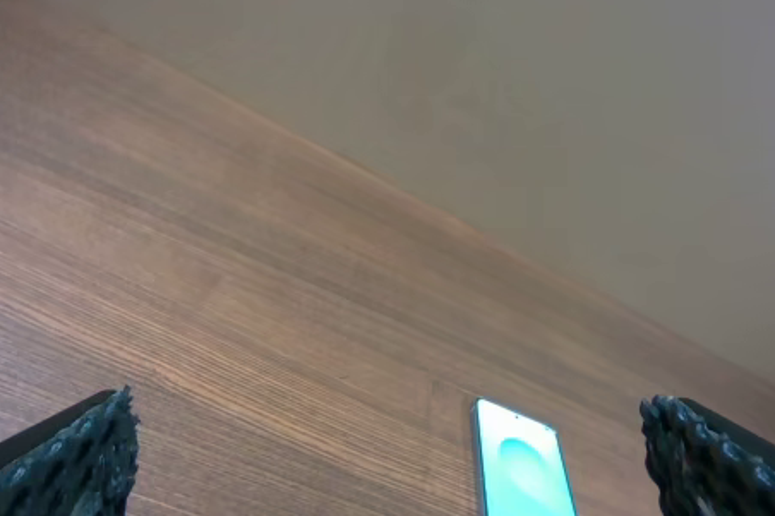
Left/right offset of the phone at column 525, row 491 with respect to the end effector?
Right by 0.078 m
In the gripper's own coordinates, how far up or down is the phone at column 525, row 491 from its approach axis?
Down by 0.229 m
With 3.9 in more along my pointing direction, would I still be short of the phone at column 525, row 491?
Yes
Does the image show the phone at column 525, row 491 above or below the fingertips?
Below
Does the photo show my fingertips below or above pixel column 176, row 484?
Above
